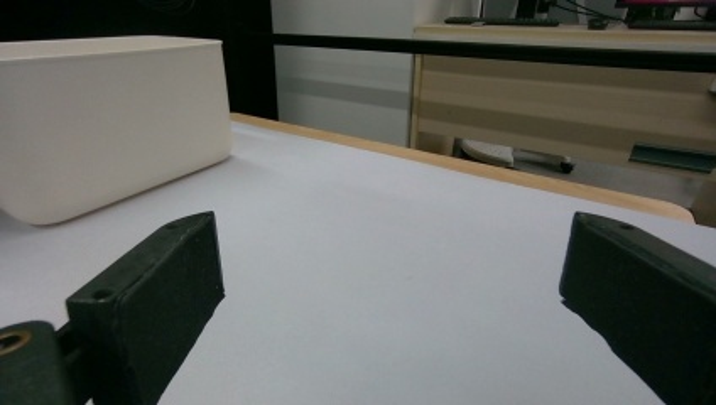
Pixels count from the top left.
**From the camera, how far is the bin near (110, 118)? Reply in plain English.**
The camera sees the bin near (110, 118) at a depth of 34.7 cm.

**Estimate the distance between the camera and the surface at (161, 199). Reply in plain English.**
By my estimate, the surface at (161, 199) is 39.1 cm from the camera.

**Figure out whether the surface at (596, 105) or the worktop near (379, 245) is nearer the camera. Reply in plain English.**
Between the worktop near (379, 245) and the surface at (596, 105), the one more in the foreground is the worktop near (379, 245).

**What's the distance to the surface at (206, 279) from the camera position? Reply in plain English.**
Along the camera's viewing axis, the surface at (206, 279) is 8.6 cm out.

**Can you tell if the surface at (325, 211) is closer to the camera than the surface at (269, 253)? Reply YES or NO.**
NO

